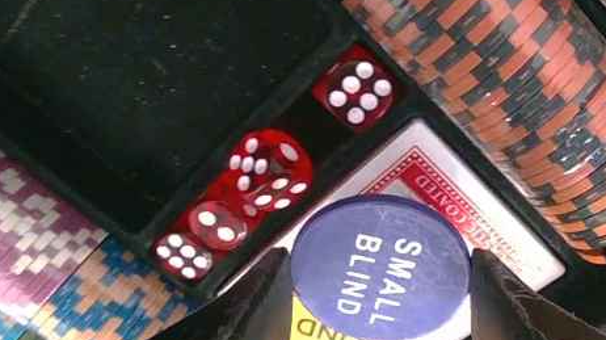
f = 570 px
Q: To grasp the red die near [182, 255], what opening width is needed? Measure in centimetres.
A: About 1.7 cm
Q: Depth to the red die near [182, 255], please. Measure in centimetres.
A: About 17.4 cm
